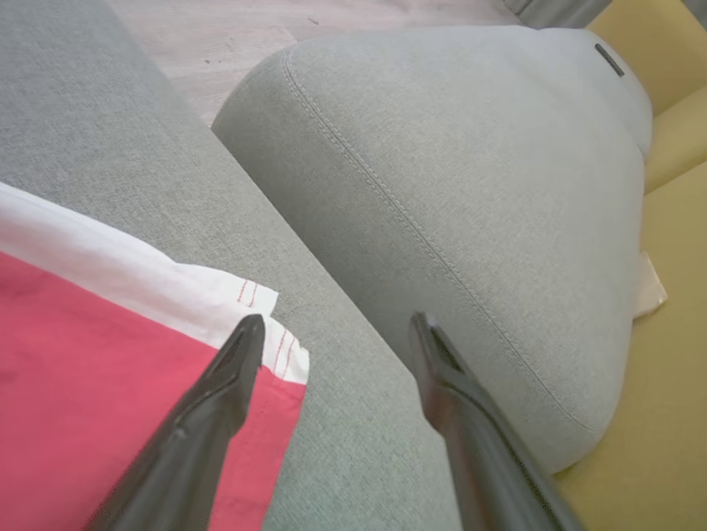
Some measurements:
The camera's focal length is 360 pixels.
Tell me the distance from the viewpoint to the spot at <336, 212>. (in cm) It's 36.4 cm away.
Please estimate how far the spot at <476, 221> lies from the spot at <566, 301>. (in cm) Around 13.5 cm, point to point.
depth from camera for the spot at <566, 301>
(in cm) Estimated at 39.7 cm.
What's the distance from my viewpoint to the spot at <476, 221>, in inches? Roughly 14.7 in.
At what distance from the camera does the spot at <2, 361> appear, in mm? Roughly 101 mm.
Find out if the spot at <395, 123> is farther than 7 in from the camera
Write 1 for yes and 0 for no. 1
